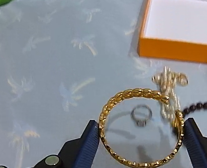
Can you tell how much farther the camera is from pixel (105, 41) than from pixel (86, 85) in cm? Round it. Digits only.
5

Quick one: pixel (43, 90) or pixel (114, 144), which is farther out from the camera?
pixel (43, 90)

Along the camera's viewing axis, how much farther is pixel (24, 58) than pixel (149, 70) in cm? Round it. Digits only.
5

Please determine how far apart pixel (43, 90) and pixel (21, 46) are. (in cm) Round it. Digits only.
12

